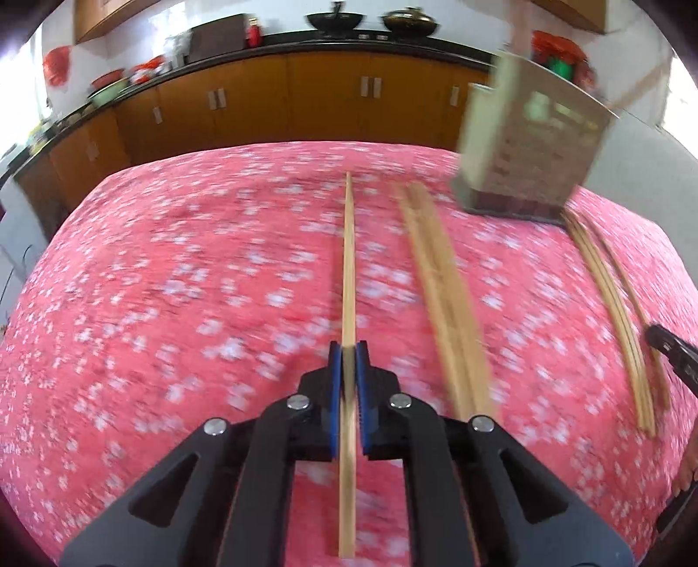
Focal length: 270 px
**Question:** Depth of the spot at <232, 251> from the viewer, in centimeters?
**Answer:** 17

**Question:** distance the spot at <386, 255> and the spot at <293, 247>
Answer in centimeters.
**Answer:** 6

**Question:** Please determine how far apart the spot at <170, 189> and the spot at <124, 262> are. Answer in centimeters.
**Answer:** 10

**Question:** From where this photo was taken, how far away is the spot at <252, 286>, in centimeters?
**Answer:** 15

